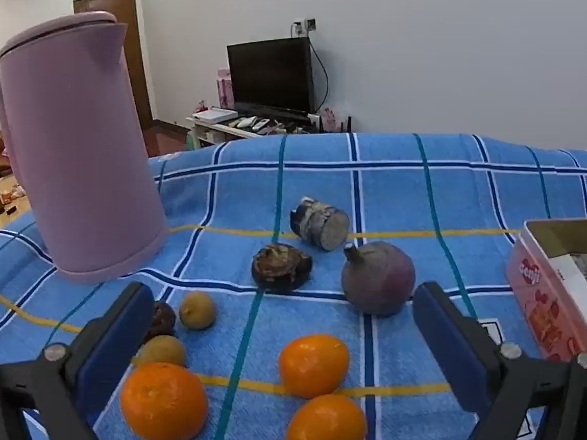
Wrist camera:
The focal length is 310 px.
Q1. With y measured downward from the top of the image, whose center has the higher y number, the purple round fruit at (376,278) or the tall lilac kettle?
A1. the purple round fruit

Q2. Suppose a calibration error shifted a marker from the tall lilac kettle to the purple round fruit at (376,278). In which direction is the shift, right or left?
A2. right

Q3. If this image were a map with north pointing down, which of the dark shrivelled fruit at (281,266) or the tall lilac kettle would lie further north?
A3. the dark shrivelled fruit

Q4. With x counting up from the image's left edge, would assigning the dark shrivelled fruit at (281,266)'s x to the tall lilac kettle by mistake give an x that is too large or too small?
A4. too large

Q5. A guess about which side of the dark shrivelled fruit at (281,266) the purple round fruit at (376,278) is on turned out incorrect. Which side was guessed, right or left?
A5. left

